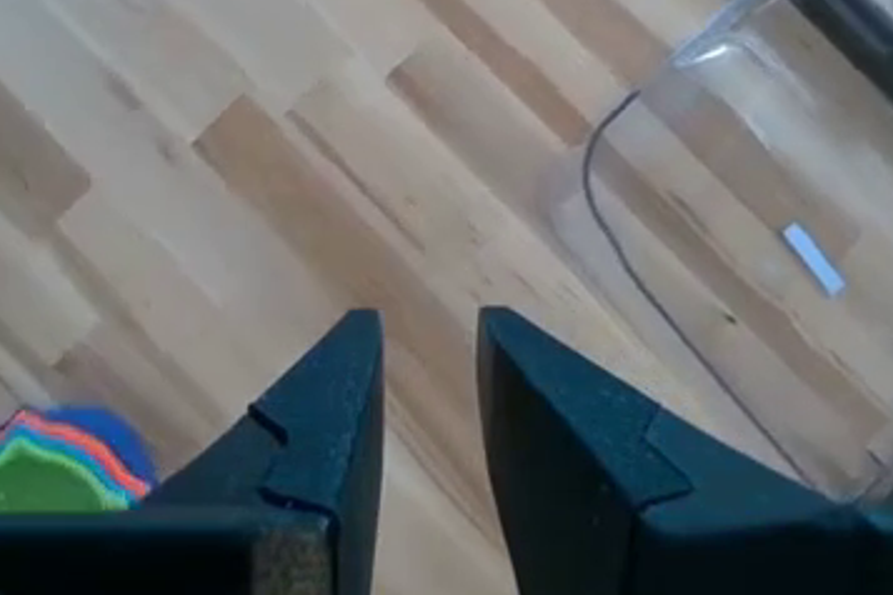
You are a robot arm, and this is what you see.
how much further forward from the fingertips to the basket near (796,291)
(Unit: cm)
27.6 centimeters more.
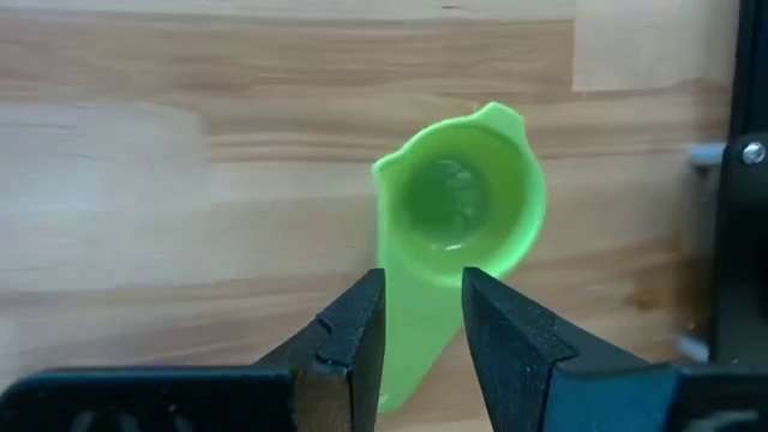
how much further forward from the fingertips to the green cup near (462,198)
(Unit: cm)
7.6 centimeters more.
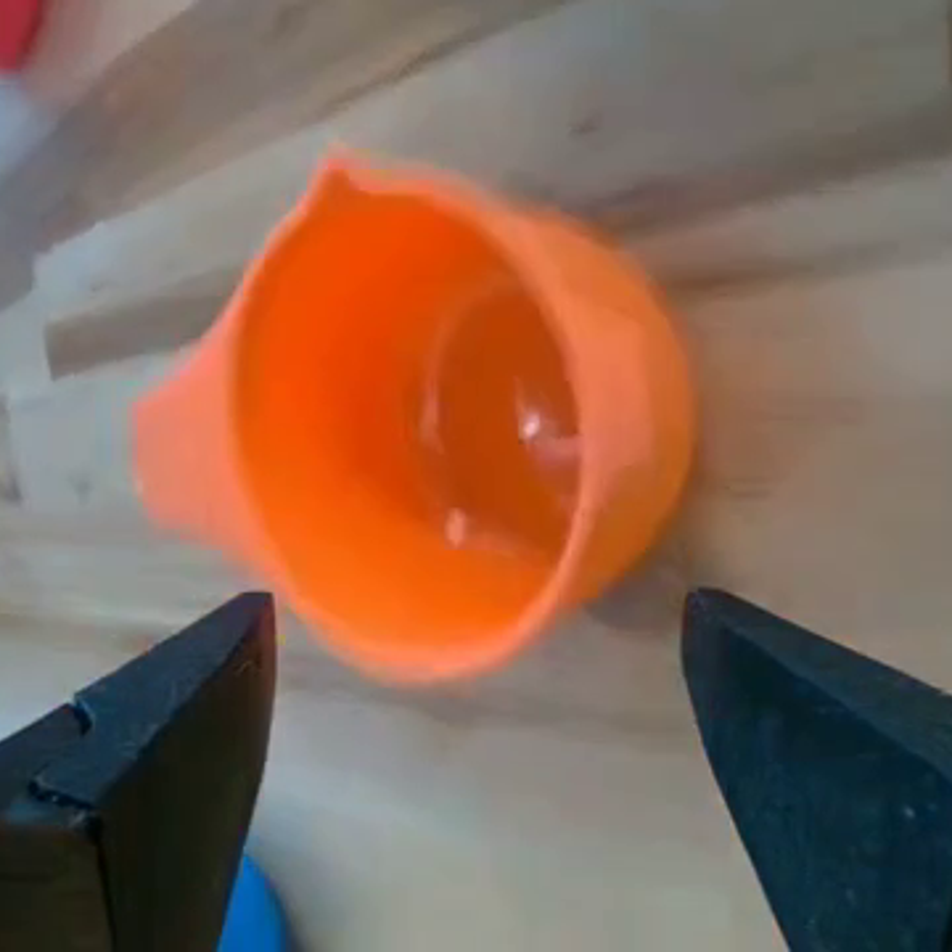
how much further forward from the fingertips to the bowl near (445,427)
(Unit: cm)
8.1 centimeters more.
